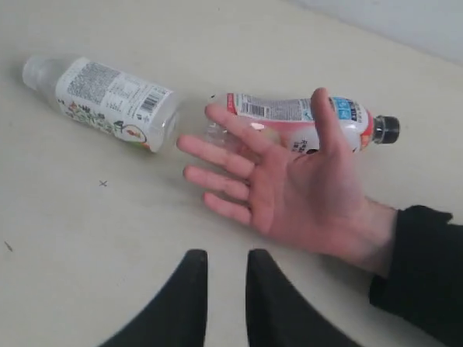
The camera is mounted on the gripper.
Given that the floral bottle @ (114, 101) won't move, must the pink bottle @ (273, 107) go left or right to reach it? left
Would going 120 millimeters forward take the gripper's fingertips beyond the pink bottle @ (273, 107)? no
